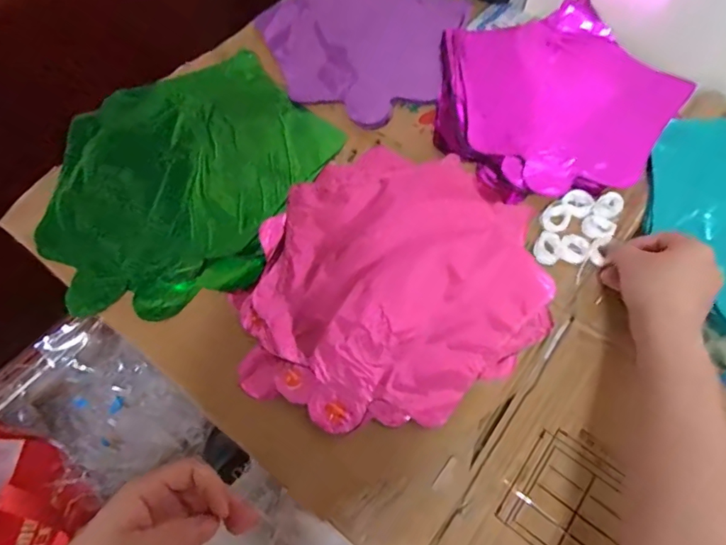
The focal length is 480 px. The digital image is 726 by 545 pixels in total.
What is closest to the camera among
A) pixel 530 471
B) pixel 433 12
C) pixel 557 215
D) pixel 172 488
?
pixel 172 488

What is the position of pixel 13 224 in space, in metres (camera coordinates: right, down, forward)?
(-0.342, -0.047, 0.461)

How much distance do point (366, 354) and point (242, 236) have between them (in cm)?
15.6

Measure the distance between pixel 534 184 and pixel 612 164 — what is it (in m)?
0.09

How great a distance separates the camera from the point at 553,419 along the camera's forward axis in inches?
14.79

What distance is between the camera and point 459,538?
0.35m

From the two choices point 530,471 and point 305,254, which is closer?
point 530,471

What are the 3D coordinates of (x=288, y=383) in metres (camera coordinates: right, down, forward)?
(-0.058, 0.086, 0.374)

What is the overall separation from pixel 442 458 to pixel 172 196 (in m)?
0.34

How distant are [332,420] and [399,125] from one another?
306mm

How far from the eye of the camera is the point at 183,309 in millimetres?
416

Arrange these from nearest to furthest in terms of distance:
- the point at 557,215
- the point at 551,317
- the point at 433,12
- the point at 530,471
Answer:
the point at 530,471
the point at 551,317
the point at 557,215
the point at 433,12

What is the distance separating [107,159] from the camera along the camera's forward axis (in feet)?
1.57

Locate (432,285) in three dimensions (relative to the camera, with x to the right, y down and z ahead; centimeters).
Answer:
(5.8, 1.1, 41.1)

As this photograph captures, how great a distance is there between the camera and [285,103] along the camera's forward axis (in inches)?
19.94

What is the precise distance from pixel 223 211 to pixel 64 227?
15.4 centimetres

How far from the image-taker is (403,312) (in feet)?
1.31

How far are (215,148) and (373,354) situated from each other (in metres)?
0.26

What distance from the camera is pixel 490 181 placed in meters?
0.46

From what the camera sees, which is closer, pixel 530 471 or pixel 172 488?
pixel 172 488

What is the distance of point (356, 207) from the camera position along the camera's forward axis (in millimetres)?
448

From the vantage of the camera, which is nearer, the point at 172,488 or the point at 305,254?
the point at 172,488

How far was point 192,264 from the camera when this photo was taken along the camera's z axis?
1.384 ft
